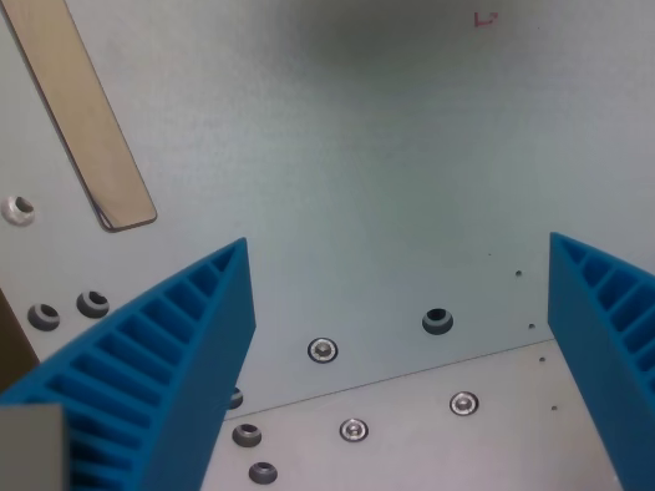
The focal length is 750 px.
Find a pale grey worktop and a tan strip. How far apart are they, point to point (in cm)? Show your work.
Pale grey worktop: pixel (400, 142), depth ≈ 39.8 cm
Tan strip: pixel (71, 80), depth ≈ 38.2 cm
Gap across the image ≈ 16.7 cm
Depth gap = 39.8 − 38.2 = 1.6 cm
Total distance = √(gap across the image² + depth gap²) = √(16.7² + 1.6²) = 16.8 cm
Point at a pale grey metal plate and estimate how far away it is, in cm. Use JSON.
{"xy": [389, 117], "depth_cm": 39.3}
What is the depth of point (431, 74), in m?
0.383
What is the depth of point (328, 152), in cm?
40.0
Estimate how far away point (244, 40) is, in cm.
37.5
